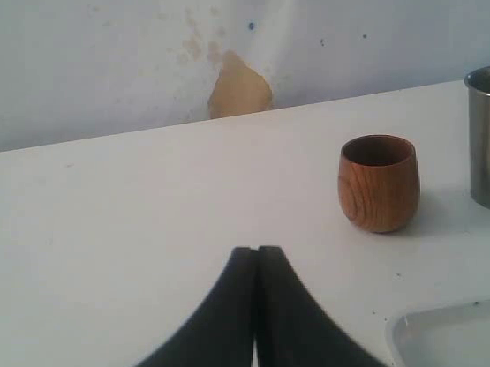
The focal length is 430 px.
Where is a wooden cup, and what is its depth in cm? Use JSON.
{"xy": [379, 184], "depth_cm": 37.8}
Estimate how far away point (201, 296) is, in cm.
37.5
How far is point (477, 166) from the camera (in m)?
0.411
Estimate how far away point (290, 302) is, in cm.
8.6
